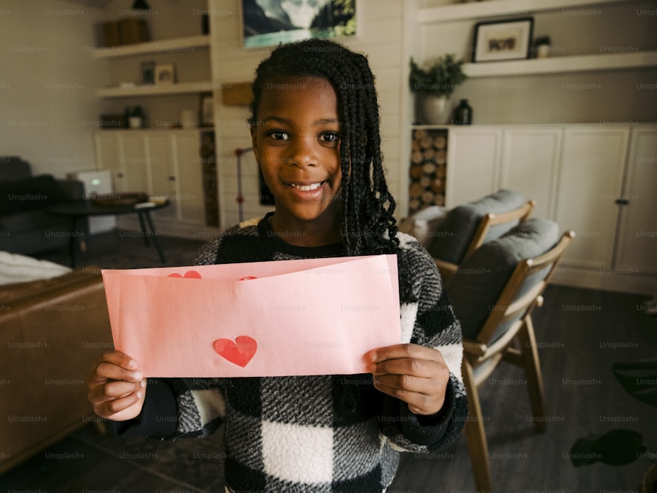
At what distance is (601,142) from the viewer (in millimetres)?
3396

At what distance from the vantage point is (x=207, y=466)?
68.0 inches

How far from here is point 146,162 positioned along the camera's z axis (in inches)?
214

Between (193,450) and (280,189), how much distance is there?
1.51 metres

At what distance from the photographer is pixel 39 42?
5.21 metres

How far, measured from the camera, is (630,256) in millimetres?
3475

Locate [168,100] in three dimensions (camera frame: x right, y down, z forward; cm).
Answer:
(-196, -179, 570)

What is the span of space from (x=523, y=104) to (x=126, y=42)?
15.1 ft

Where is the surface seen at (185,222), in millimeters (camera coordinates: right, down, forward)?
(-1672, -285, 5412)

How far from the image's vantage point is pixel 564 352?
8.52ft

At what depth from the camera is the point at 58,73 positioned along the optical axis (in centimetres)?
542

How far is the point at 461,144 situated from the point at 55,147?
4.63m

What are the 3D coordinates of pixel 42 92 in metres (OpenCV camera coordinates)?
(-3.28, -1.77, 5.30)

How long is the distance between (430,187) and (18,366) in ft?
11.1

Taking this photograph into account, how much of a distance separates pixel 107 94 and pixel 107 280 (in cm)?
611

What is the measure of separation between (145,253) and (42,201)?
1.10 meters

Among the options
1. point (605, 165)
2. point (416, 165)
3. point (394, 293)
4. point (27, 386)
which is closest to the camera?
point (394, 293)

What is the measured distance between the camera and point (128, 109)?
574 centimetres

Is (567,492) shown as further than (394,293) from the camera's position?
Yes

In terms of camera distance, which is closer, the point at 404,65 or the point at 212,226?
the point at 404,65

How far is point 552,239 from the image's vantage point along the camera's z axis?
1694mm

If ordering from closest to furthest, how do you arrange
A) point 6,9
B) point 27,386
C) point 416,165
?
point 27,386 < point 416,165 < point 6,9

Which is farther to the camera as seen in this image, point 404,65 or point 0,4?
point 0,4
